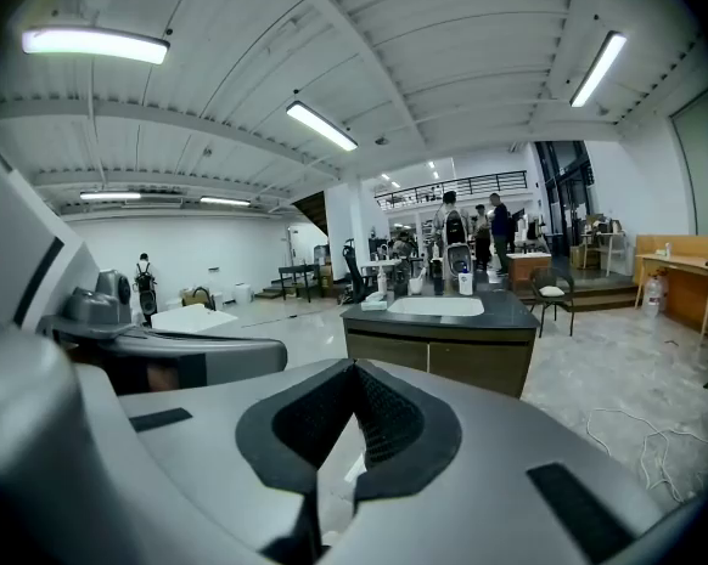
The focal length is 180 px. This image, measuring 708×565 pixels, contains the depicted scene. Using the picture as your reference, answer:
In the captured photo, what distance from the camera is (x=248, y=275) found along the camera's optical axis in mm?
5186

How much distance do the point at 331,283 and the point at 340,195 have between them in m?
2.185

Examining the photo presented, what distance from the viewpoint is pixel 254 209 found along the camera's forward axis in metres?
5.003

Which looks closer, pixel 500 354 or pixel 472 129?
pixel 500 354

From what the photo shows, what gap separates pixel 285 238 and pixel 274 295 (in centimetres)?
222.2

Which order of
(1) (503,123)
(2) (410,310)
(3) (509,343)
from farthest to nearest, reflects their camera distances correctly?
(1) (503,123)
(2) (410,310)
(3) (509,343)

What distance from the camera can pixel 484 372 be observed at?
579mm

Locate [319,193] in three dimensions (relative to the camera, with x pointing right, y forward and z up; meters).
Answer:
(-0.959, 4.662, 2.426)

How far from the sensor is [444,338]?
25.01 inches

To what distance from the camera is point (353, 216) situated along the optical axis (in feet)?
11.970

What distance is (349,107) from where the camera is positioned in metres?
1.743

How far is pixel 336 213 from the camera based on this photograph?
4233mm

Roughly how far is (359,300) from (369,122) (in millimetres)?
2580

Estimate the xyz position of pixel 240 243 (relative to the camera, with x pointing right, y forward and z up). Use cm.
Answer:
(-339.4, 490.7, 112.0)

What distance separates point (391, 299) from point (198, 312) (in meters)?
2.156

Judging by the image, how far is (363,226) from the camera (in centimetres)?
364.6

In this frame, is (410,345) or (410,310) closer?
(410,345)

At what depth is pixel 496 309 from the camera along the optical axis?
0.654m

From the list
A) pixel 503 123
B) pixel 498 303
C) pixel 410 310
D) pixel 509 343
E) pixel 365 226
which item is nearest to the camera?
pixel 509 343

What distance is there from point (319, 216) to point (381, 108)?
382.0 centimetres

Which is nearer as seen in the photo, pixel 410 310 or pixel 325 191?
pixel 410 310

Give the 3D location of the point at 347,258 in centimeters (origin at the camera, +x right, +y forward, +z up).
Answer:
(-9.4, 254.9, 34.0)

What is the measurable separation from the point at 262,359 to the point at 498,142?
388.4cm
